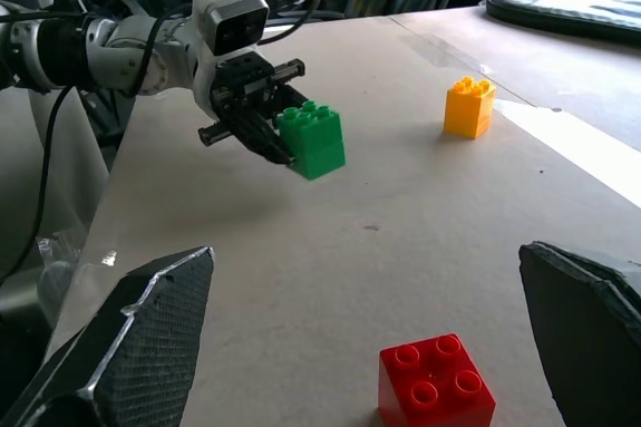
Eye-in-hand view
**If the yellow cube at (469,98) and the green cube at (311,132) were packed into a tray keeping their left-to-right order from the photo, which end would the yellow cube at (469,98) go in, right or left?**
Right.

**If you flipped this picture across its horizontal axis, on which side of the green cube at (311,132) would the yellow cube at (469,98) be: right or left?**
Right.

